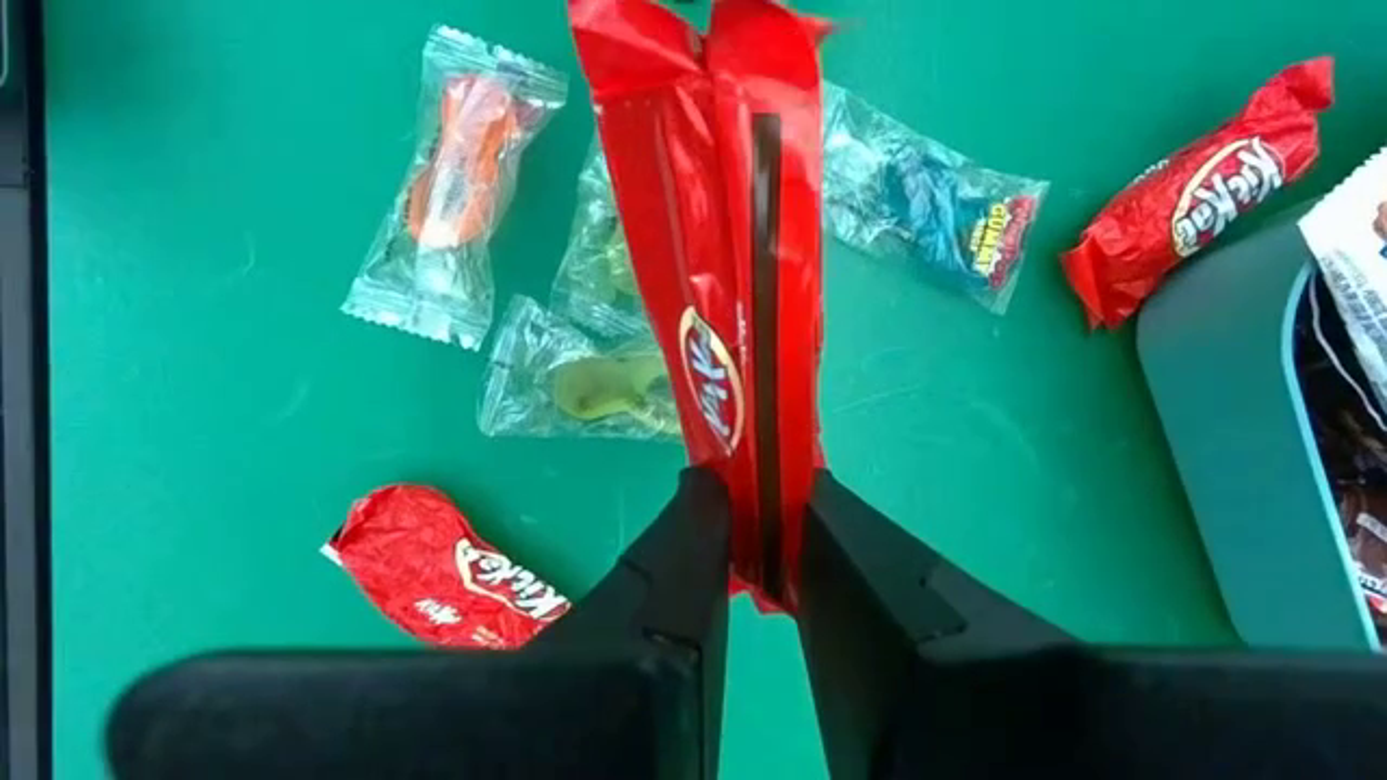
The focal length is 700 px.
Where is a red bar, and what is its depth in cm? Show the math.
Position in the image: (1203, 185)
Edges: (1176, 152), (1233, 220)
Size in the image = sqrt((1233 - 1176)^2 + (220 - 152)^2) = 89 px
Physical size: about 2.4 cm
Distance = focal length * physical size / size in the image = 700 * 2.4 / 89 = 18.9 cm
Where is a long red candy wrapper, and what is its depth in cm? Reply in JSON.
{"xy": [729, 239], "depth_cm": 8.2}
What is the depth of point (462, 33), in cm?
18.1
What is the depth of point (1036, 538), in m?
0.22
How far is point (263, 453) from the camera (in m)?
0.19
